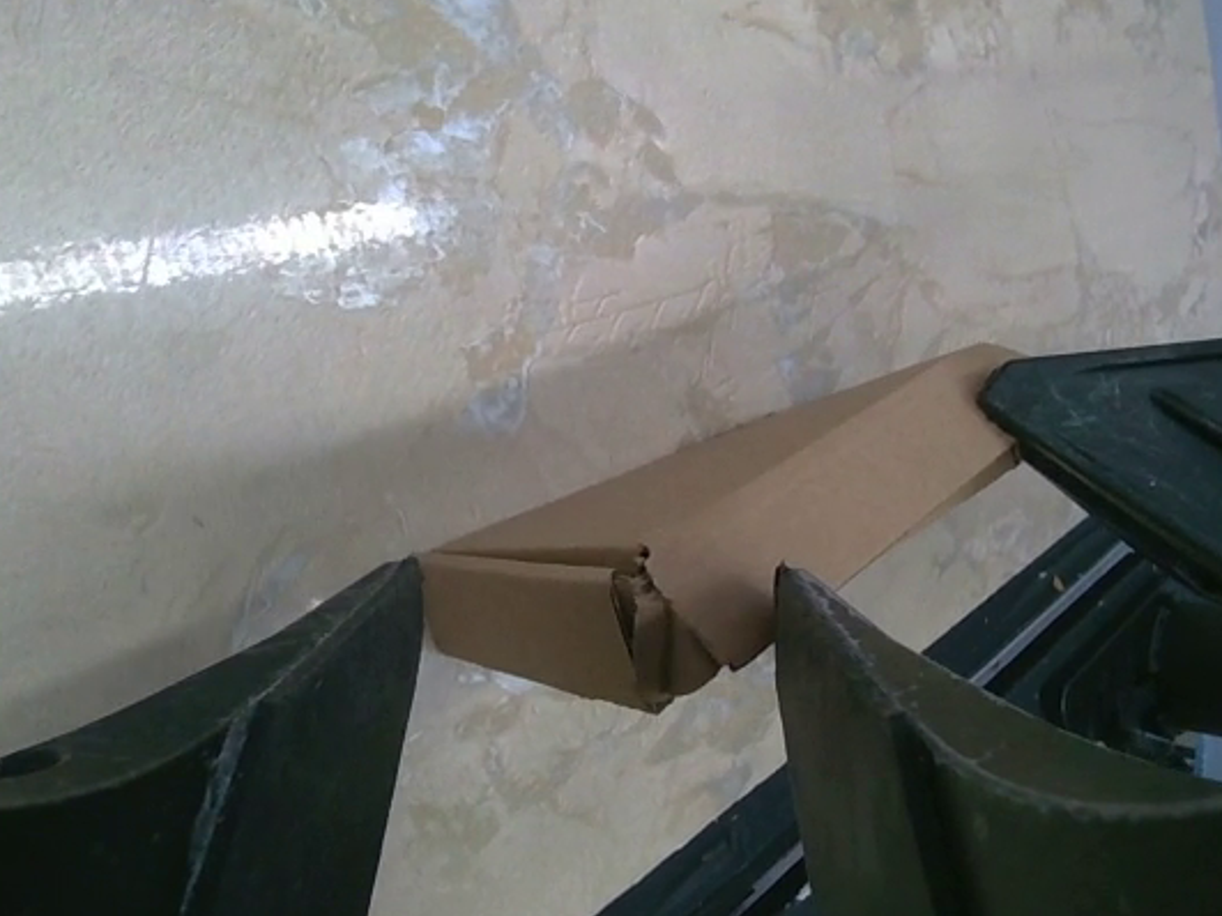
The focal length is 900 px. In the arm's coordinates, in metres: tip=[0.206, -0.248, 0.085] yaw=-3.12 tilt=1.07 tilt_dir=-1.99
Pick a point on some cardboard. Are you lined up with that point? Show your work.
Cardboard: at (620, 590)
Going straight down, the gripper lands at: (536, 576)
Offset right in the image: about 0.007 m
Offset up in the image: about -0.002 m
Image right, in the arm's axes = (cos(yaw), sin(yaw)) = (cos(-3.12), sin(-3.12)) = (-1.000, -0.022)
Image up, in the arm's axes = (-sin(yaw), cos(yaw)) = (0.022, -1.000)
Move = offset right * image right + offset up * image up = 0.007 * (-1.000, -0.022) + (-0.002) * (0.022, -1.000) = (-0.007, 0.002) m
New position = tip + move = (0.206, -0.248) + (-0.007, 0.002) = (0.199, -0.246) m
Distance to move = sqrt((-0.007)^2 + 0.002^2) = 0.007 m
Lined up (within 0.02 m)? 0.007 < 0.02, so yes
